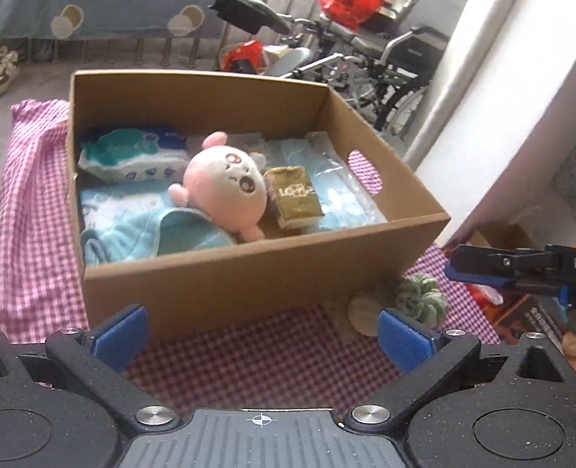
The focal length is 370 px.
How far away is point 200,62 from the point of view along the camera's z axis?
170.4 cm

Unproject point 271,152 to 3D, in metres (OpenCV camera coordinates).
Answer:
(-0.023, -0.113, 0.495)

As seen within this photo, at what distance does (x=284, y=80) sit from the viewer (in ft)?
1.538

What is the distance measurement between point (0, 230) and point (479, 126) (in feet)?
3.853

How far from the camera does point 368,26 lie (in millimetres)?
1360

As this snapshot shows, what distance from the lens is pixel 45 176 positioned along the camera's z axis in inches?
13.88

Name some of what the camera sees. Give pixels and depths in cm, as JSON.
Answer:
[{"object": "gold packet", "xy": [294, 196], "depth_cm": 41.0}, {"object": "pink checked cloth", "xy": [262, 366], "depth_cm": 31.0}, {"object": "light blue towel", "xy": [146, 230], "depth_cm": 31.1}, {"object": "pink plush toy", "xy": [226, 184], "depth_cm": 34.7}, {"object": "white wall", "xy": [530, 64], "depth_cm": 78.8}, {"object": "cardboard box", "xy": [262, 279], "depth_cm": 27.5}]

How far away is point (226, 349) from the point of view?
0.308 metres

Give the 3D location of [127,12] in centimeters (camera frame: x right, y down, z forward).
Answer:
(-70.6, -99.4, 130.0)

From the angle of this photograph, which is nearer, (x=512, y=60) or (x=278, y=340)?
(x=278, y=340)

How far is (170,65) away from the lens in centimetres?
162.4

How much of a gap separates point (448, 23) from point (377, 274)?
1.461 meters

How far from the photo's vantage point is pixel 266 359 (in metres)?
0.316

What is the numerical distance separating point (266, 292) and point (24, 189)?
0.878ft

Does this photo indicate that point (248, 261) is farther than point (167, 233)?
No

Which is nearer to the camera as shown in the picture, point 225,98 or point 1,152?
point 225,98

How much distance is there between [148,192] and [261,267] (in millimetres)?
176

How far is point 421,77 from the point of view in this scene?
1.239m
